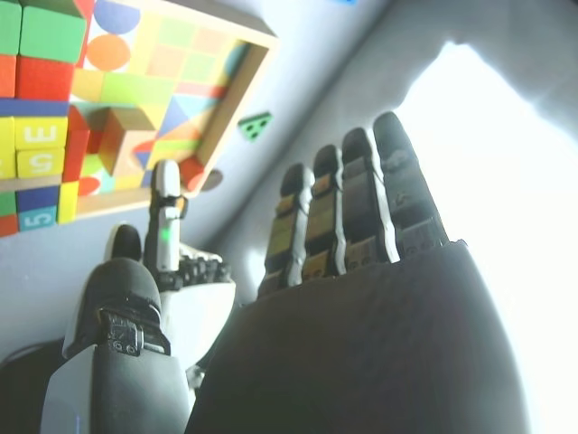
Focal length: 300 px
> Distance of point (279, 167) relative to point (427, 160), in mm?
Approx. 323 mm
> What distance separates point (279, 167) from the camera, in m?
Approx. 0.694 m
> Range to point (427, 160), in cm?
Approx. 54.3 cm
